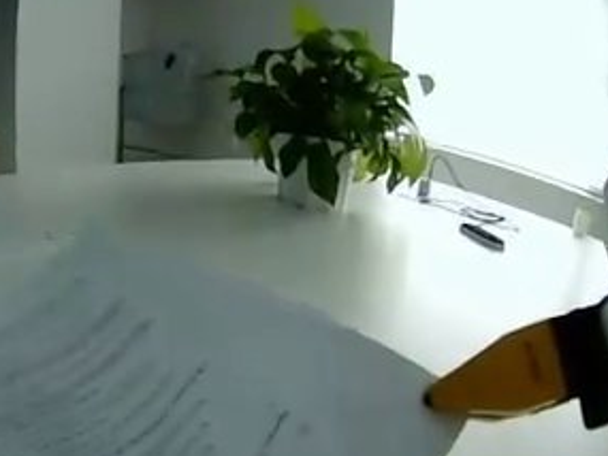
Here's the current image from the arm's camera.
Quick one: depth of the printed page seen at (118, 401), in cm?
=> About 20.0 cm.
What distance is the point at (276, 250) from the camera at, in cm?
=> I'd say 54.3 cm.
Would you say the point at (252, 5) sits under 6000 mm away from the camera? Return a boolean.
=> True
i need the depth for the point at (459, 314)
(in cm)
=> The point at (459, 314) sits about 44.6 cm away.
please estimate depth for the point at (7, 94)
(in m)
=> Maybe 2.243 m.
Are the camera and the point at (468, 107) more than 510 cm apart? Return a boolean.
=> False
